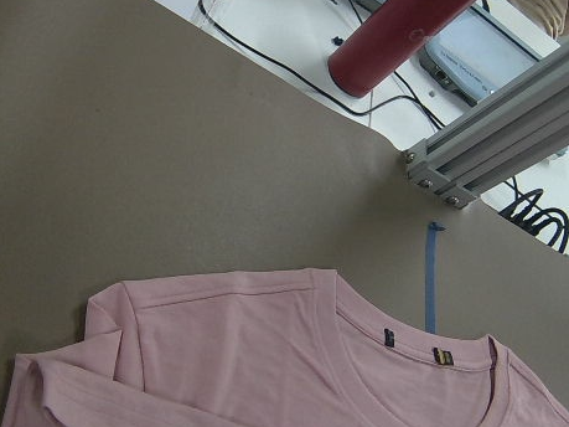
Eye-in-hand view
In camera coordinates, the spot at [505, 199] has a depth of 0.769 meters.
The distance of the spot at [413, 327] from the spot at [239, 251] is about 0.149 meters.
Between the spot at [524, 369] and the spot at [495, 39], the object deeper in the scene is the spot at [495, 39].
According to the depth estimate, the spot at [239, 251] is 0.365 meters from the camera.
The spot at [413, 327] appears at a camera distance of 0.425 meters.
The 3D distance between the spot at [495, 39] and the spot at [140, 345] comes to 0.846 meters.
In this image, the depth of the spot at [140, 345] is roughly 0.299 meters.
